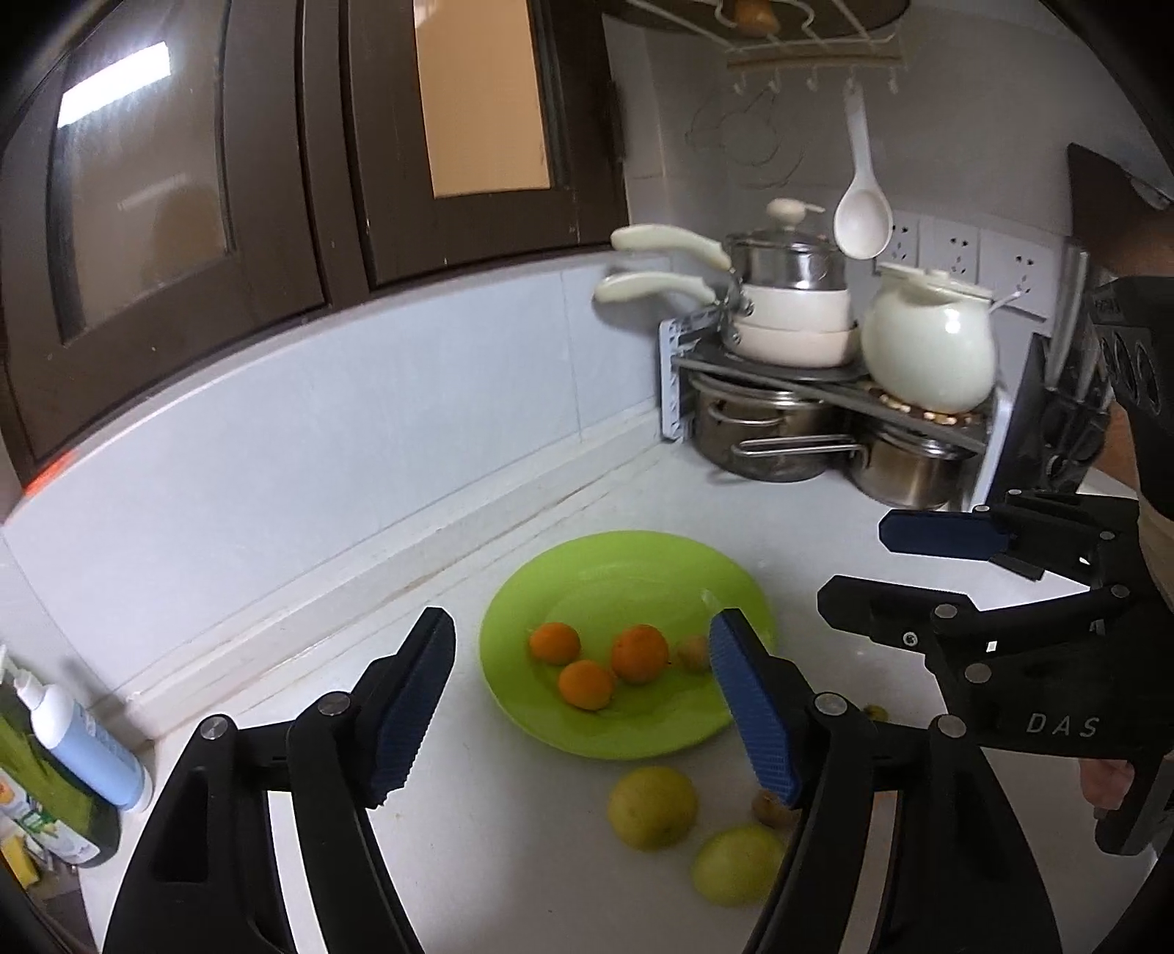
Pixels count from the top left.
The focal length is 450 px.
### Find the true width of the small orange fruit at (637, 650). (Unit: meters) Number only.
0.040

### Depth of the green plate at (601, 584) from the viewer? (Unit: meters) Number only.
0.387

